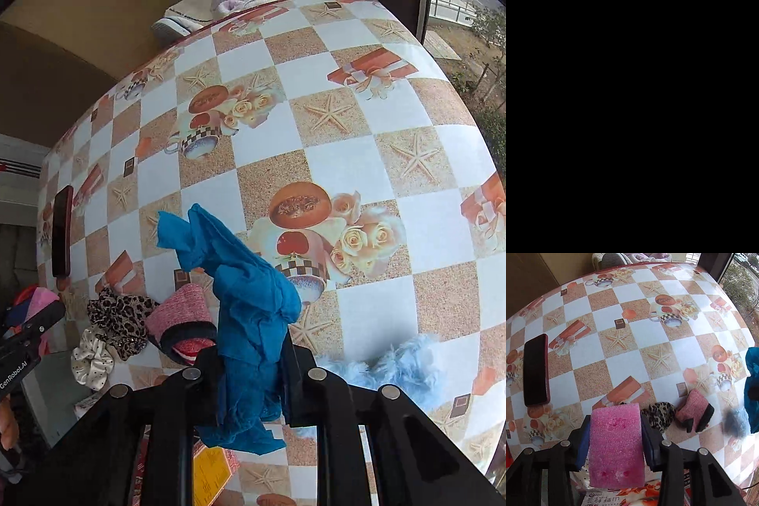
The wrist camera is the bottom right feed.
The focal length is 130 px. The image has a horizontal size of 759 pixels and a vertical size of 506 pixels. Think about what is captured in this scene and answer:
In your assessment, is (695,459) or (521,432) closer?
(695,459)

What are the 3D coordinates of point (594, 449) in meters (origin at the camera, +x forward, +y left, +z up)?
(0.084, 0.028, -0.053)

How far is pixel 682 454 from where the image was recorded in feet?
0.238

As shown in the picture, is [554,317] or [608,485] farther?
[554,317]

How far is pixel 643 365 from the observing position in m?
0.234

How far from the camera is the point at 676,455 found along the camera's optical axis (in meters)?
0.065

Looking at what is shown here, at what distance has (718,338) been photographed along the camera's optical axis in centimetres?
25.0

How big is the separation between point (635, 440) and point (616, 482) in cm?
3.5

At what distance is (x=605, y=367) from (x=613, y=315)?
119 mm

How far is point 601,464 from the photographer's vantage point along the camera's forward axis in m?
0.077

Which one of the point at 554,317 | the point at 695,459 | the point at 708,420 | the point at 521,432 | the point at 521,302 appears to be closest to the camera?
the point at 695,459

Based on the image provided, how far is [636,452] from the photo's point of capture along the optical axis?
0.082 metres

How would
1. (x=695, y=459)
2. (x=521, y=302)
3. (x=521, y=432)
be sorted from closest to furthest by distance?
(x=695, y=459) < (x=521, y=432) < (x=521, y=302)

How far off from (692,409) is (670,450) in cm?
12.9

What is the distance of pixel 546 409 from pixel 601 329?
7.92 inches

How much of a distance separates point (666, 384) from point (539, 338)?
0.292 meters

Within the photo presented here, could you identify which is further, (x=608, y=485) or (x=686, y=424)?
(x=686, y=424)

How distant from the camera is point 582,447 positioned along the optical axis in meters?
0.072

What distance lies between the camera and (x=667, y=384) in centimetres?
22.9

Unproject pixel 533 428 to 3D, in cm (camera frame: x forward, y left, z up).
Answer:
(20.5, 21.3, -10.5)

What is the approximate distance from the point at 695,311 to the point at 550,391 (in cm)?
37.7

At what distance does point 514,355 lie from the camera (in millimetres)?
233

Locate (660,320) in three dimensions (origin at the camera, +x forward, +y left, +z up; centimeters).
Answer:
(25.3, -6.3, 12.6)
